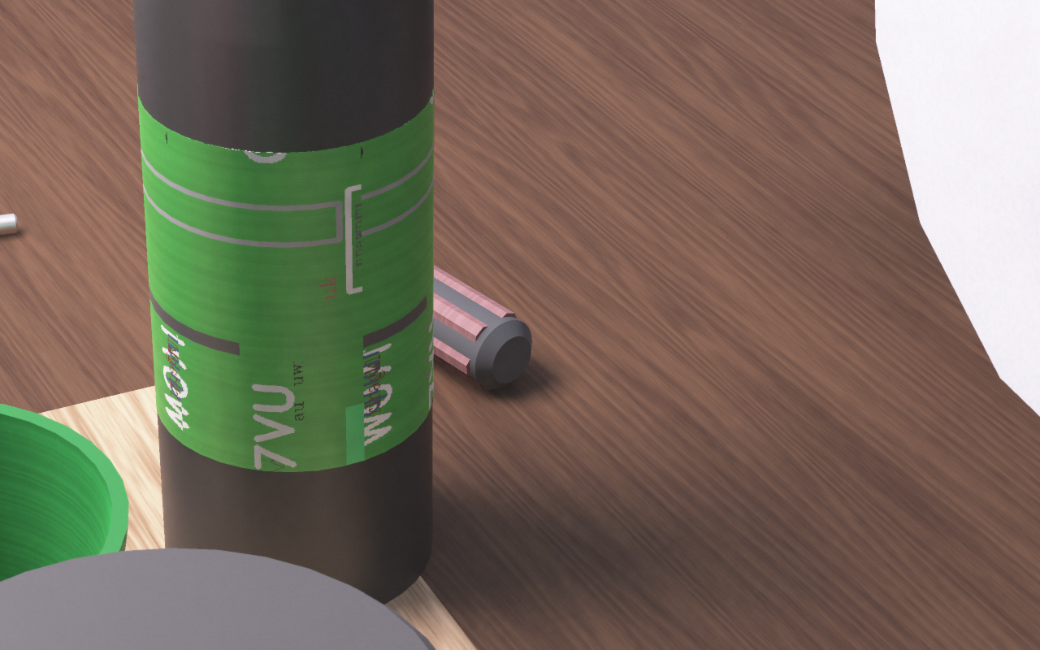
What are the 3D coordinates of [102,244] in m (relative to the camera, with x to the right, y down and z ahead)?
(-0.111, -0.021, 0.736)

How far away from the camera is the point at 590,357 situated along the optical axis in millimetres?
693

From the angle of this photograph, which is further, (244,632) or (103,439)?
(103,439)

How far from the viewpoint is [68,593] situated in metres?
0.362

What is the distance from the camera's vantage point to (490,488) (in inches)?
25.30

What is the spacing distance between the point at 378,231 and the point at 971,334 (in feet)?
0.689

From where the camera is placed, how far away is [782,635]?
59.7cm

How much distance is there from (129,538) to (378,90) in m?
0.140

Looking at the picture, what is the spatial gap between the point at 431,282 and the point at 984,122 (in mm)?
254

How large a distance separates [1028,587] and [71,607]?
0.307 meters

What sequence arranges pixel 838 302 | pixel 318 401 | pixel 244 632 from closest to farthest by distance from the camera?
1. pixel 244 632
2. pixel 318 401
3. pixel 838 302

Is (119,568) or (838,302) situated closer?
(119,568)

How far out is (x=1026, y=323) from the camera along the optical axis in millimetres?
340

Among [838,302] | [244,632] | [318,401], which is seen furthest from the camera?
[838,302]

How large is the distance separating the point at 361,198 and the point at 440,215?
0.206 meters

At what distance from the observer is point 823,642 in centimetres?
59.5

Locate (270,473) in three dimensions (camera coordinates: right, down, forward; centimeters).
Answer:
(-5.2, 3.1, 57.6)

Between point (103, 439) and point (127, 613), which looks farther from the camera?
point (103, 439)

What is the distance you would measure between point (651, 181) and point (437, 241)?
69 mm

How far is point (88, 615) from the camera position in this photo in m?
0.359

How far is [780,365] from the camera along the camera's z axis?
691 mm

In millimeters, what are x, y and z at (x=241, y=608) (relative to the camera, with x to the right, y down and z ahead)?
(-36, 37, 360)

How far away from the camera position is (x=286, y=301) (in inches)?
21.80
